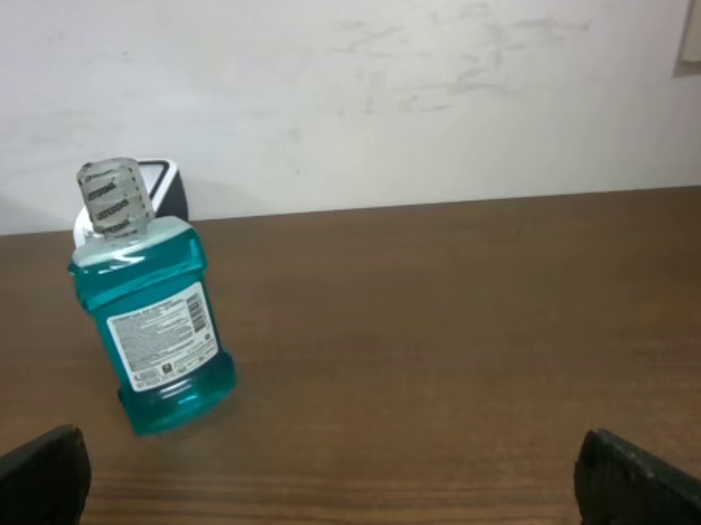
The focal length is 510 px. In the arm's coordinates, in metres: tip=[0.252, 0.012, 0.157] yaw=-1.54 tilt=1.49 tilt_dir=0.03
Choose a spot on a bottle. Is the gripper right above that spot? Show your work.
Bottle: at (139, 267)
Where the gripper would land: below the picture
Gap right in the picture ~ -0.112 m
Gap up in the picture ~ 0.179 m
Picture right, in the arm's axes = (cos(yaw), sin(yaw)) = (cos(-1.54), sin(-1.54)) = (0.031, -1.000)
Picture up, in the arm's axes = (-sin(yaw), cos(yaw)) = (1.000, 0.031)
Move = gap right * picture right + gap up * picture up = -0.112 * (0.031, -1.000) + 0.179 * (1.000, 0.031) = (0.176, 0.118) m
Target = tip + move = (0.252, 0.012) + (0.176, 0.118) = (0.428, 0.130) m
Distance to move = sqrt(0.176**2 + 0.118**2) = 0.212 m
Lined up (within 0.02 m)? 0.212 >= 0.02, so no
